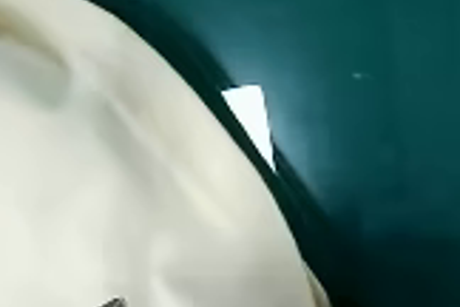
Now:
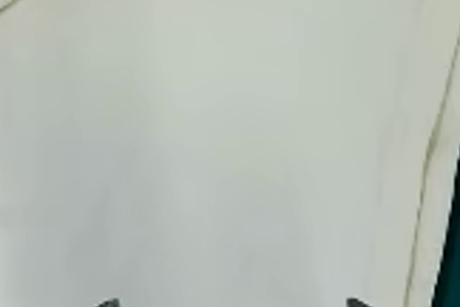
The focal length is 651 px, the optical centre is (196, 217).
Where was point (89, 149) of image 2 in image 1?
out of view
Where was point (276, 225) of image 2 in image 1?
out of view
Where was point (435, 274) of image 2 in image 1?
out of view
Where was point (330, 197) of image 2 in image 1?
out of view
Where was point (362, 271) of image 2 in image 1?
out of view
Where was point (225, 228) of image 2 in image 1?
out of view
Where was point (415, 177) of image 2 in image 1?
out of view
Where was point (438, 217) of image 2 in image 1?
out of view
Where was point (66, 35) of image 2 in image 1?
out of view
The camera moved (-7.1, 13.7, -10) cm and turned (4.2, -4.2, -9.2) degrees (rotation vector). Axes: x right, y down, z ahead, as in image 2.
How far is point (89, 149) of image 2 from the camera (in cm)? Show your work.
Match in image 1: out of view, so can't triangulate
Depth by eye ≈ 37.4 cm
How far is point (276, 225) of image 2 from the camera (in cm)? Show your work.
Match in image 1: out of view, so can't triangulate
Depth by eye ≈ 32.2 cm
